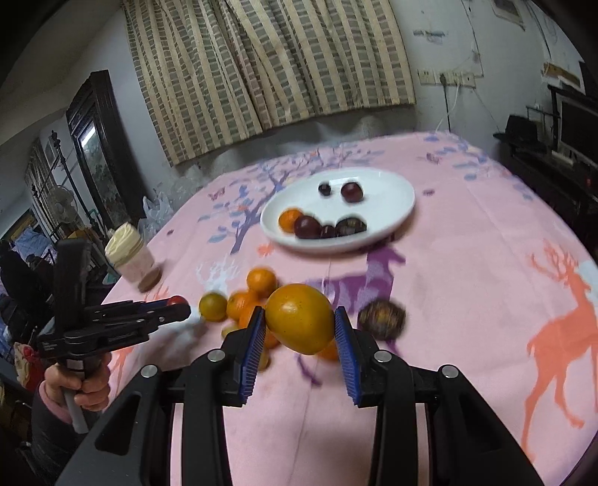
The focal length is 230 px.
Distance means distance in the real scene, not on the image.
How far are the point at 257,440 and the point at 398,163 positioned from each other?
580mm

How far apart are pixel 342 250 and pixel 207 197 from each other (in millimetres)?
536

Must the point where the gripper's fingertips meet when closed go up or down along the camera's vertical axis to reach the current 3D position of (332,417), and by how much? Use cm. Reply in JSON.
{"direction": "down", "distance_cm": 9.4}

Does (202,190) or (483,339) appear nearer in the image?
(483,339)

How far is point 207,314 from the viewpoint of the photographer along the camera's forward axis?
0.850ft

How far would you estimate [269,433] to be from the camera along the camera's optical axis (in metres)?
0.149

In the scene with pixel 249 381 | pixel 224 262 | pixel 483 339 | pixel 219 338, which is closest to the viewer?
pixel 249 381

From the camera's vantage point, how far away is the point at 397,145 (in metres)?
0.587

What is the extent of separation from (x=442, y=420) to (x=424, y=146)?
2.245 feet

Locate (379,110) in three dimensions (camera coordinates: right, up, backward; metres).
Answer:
(0.397, 0.724, -0.939)

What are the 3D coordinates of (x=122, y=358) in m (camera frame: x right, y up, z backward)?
(-0.275, -0.161, -0.249)

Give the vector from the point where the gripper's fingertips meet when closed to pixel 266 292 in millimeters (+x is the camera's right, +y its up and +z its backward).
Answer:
(-42, -9, -142)

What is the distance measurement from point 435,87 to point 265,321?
130.5 cm

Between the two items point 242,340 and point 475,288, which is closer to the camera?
point 242,340

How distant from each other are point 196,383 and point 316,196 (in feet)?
1.386

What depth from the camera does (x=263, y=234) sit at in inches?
15.72

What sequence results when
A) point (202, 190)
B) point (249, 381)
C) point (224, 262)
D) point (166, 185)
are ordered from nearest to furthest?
point (249, 381) < point (224, 262) < point (202, 190) < point (166, 185)

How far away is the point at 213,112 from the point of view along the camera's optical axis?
0.968 meters

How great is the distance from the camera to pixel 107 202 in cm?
130.6

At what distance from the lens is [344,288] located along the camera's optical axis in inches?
10.11

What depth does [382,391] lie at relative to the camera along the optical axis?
0.063 metres

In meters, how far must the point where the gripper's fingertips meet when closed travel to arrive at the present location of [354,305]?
0.122

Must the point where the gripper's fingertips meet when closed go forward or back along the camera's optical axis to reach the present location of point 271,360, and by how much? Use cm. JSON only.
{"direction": "forward", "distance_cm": 8.1}

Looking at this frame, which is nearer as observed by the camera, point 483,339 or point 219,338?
point 483,339

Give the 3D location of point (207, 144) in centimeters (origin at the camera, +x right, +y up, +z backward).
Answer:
(-54.0, 64.2, -115.4)

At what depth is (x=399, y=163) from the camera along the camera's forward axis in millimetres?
489

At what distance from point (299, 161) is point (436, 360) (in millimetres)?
643
